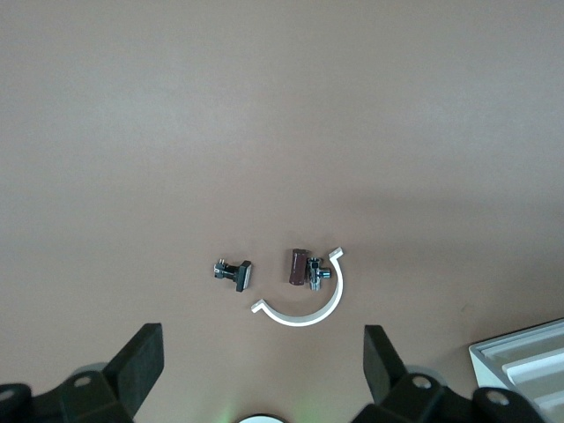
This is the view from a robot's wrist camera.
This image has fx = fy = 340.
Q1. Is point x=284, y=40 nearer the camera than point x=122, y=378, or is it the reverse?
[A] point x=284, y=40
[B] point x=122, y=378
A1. [B] point x=122, y=378

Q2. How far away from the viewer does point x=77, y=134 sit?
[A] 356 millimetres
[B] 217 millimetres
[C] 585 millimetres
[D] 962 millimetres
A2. [C] 585 millimetres

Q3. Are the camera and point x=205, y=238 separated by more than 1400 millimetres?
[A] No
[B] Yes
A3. [A] No

